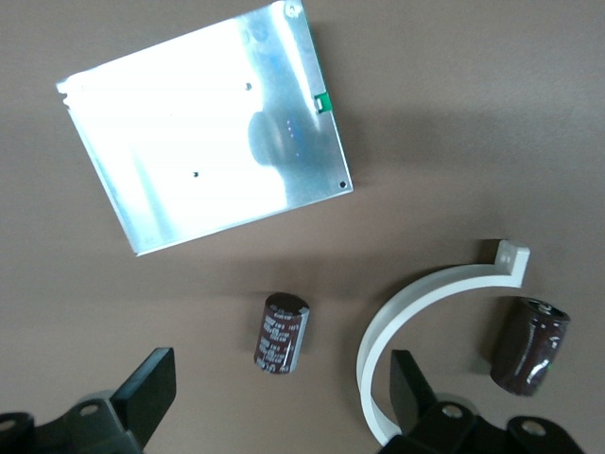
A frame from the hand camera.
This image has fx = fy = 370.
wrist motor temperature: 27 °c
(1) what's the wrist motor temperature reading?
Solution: the wrist motor temperature reads 27 °c.
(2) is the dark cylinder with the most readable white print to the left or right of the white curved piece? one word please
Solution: left
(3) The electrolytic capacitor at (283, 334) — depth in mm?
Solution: 234
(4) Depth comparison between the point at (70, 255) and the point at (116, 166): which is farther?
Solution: point at (70, 255)
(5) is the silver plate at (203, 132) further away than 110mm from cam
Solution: yes
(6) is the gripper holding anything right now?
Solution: no, its black jaws are open and not gripping anything.
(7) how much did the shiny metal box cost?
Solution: i can't tell what it cost from a photo.
